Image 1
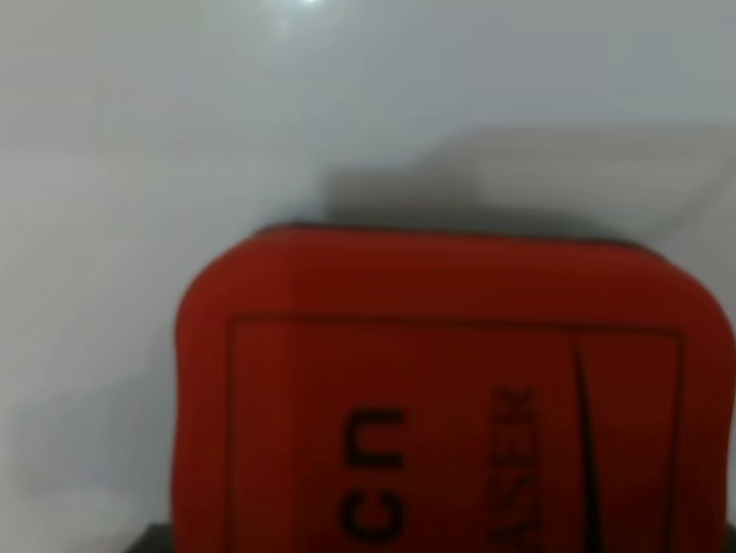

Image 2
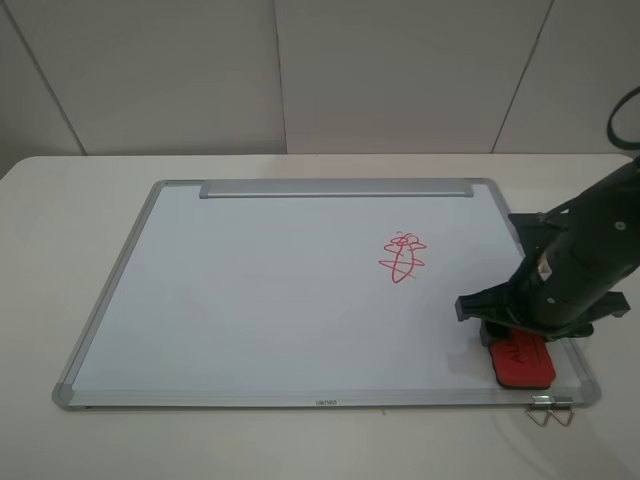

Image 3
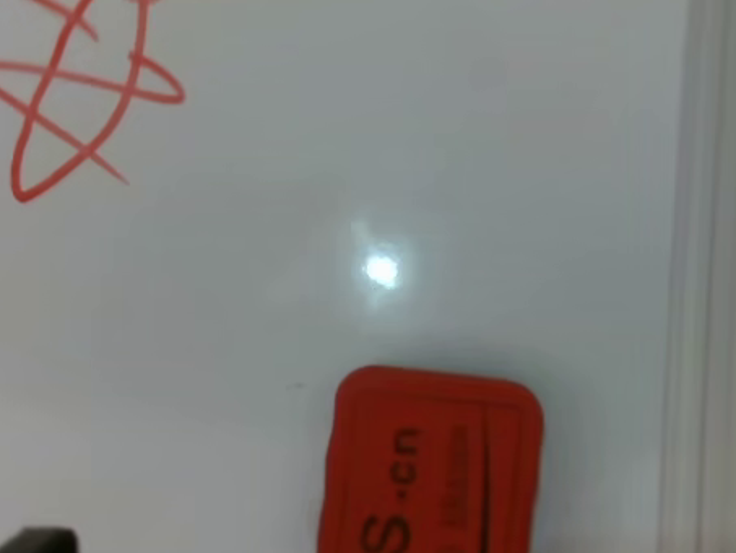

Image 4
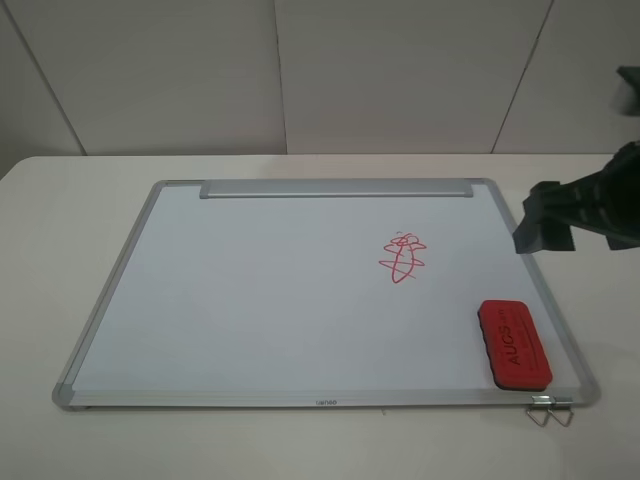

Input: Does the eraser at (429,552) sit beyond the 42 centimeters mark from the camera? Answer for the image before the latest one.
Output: No
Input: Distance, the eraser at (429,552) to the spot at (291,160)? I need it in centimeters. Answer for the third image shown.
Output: Approximately 11.7 centimeters
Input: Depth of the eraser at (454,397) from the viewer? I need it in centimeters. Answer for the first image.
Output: Approximately 9.5 centimeters
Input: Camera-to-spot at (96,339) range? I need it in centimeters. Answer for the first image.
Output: Approximately 13.6 centimeters
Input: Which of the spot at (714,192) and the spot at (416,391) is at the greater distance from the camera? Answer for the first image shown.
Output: The spot at (714,192)
